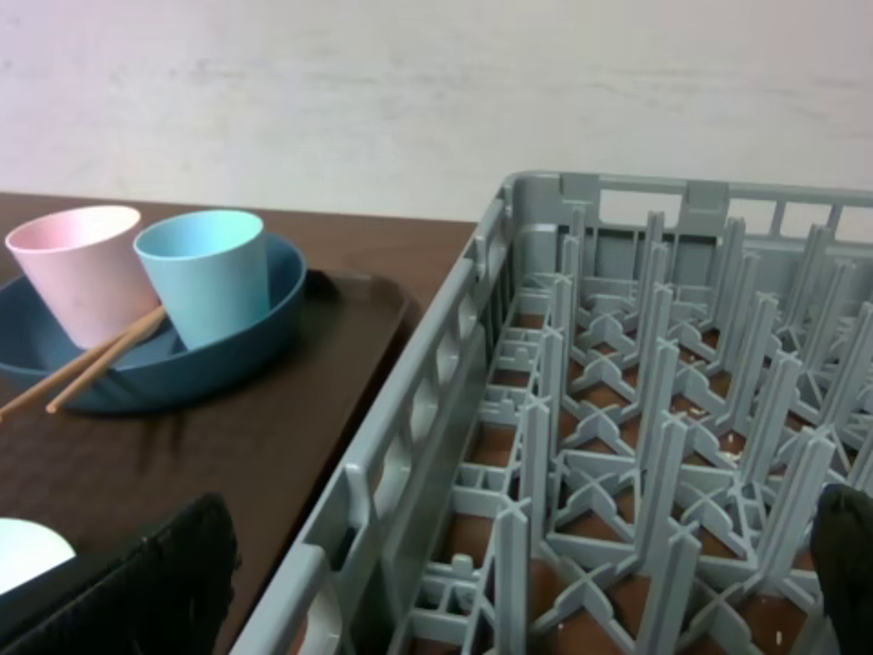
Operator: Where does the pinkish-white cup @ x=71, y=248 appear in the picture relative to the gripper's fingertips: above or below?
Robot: above
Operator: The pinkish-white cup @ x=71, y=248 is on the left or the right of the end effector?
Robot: left
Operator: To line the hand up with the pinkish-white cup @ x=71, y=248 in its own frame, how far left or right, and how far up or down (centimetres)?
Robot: 26.5 centimetres to the left; 3.3 centimetres down
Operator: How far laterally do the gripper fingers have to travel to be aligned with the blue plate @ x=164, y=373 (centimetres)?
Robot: 19.9 centimetres to the left
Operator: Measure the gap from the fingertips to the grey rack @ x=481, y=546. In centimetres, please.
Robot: 19.5 centimetres
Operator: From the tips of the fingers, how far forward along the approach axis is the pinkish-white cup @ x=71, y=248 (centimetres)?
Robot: 26.5 centimetres
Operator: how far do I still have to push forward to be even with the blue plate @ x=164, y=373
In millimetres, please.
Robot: 220 millimetres
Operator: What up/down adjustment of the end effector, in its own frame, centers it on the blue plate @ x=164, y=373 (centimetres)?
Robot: 9.4 centimetres down
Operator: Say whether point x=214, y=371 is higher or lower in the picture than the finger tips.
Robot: higher
